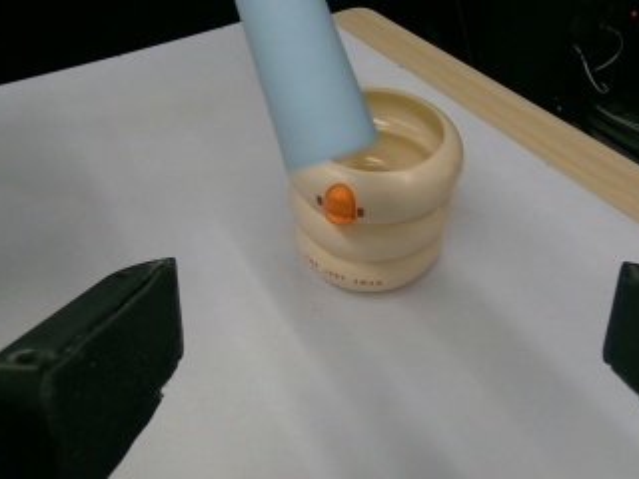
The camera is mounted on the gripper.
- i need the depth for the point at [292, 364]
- Around 10.2 in
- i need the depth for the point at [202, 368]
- Around 10.2 in
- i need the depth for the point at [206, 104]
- Around 16.9 in
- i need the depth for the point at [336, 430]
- Around 9.2 in
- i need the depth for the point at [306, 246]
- Around 10.9 in
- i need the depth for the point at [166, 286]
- Around 3.2 in
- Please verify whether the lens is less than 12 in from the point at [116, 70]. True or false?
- False
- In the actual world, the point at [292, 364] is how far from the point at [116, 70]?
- Around 15.2 in
